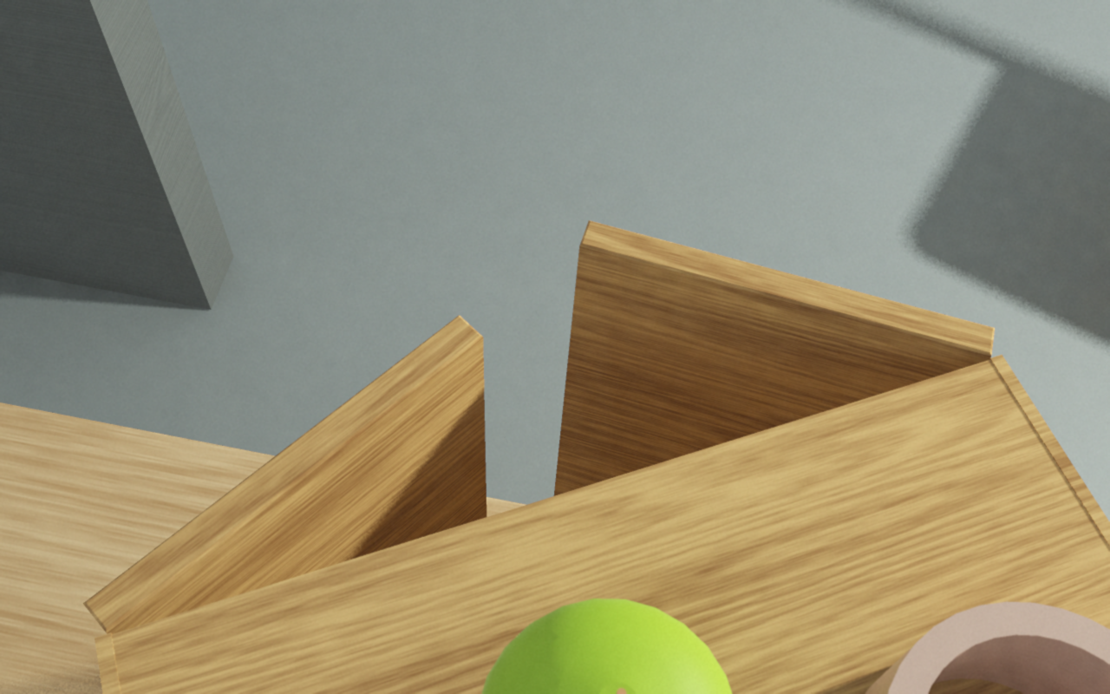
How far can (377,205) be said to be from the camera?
1.920 metres

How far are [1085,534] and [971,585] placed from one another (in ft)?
0.162

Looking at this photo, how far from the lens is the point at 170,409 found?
5.592 ft

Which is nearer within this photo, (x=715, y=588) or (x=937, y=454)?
(x=715, y=588)

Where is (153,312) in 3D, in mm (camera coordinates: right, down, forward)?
(-631, -54, 1791)

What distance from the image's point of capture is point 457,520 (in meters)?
0.565

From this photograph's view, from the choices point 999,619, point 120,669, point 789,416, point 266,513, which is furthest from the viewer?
point 789,416

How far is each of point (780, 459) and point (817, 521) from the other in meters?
0.027

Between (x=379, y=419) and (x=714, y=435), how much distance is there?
0.204m

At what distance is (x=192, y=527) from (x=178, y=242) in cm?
133.5

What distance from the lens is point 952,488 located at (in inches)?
16.42

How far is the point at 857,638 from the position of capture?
1.268 ft

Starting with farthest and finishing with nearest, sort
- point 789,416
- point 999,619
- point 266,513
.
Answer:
point 789,416, point 266,513, point 999,619

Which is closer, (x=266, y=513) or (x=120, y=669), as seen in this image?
(x=120, y=669)

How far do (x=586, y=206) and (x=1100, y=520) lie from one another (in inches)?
61.51

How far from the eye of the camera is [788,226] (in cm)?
193.4

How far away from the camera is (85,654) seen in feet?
2.718

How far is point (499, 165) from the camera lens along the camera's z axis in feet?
6.487

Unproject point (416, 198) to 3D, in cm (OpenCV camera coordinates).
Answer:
(-23.5, -25.2, 193.2)

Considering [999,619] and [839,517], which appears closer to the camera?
[999,619]

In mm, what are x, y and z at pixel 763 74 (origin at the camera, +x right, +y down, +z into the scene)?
(388, -507, 2118)

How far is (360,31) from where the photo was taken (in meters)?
2.131

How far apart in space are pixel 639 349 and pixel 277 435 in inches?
49.56
